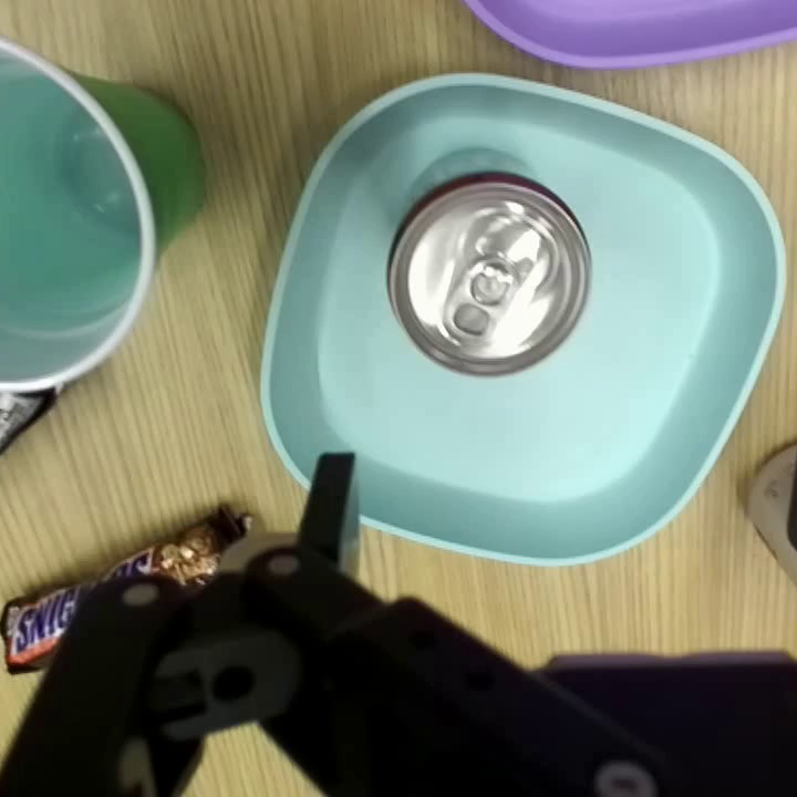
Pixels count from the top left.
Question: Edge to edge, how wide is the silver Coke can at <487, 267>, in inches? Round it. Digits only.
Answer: 2

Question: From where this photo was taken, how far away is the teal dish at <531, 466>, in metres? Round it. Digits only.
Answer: 0.36

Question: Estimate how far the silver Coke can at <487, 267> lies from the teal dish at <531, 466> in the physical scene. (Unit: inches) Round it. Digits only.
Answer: 6

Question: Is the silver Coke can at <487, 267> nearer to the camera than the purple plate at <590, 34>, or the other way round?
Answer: silver Coke can

